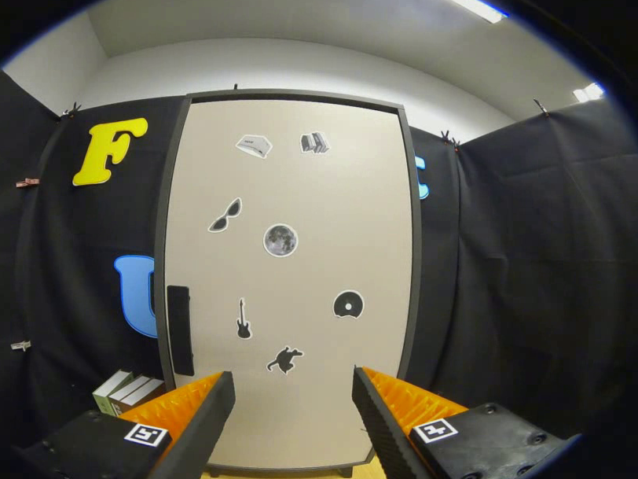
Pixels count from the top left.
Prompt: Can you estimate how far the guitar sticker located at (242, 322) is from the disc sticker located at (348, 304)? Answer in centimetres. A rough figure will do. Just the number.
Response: 14

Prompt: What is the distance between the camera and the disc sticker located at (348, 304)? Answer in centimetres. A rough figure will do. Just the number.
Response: 33

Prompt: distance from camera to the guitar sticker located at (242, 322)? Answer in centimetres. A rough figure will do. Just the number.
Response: 30

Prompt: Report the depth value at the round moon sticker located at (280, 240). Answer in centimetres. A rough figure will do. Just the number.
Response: 32

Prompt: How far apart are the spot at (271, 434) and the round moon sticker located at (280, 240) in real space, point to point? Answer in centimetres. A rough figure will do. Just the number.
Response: 35

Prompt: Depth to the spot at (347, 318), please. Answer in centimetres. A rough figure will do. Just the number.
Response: 33

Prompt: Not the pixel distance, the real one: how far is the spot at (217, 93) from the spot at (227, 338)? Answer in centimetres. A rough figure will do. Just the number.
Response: 43

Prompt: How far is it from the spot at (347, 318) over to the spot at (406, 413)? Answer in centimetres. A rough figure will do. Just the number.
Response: 25

